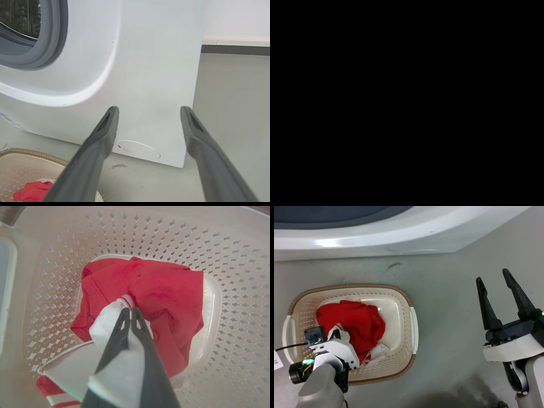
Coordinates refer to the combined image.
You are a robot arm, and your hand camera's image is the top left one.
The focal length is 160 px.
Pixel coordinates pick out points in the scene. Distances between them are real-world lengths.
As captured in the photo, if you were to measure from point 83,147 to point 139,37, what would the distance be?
114 millimetres

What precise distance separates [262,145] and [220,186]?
492 millimetres

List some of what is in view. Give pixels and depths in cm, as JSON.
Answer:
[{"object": "grey gasket", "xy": [54, 37], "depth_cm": 20.8}]

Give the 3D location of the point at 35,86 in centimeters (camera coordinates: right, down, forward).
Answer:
(-20.4, -3.0, 33.1)

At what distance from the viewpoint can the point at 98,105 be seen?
0.270m

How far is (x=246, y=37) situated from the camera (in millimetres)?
626

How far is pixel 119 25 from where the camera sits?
0.488 feet

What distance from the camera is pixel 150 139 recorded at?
1.022 ft

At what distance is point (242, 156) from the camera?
1.330 ft

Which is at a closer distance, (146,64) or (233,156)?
(146,64)

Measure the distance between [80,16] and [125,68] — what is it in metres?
0.075

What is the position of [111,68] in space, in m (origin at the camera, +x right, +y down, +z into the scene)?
(-0.028, -0.040, 0.193)

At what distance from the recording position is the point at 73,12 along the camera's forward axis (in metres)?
0.175

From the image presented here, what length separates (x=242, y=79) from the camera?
58.4cm

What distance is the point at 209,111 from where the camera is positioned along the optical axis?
1.715 feet

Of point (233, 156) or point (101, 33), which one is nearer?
point (101, 33)

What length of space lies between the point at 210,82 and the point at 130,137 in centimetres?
44.2

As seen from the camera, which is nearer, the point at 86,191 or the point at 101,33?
the point at 86,191
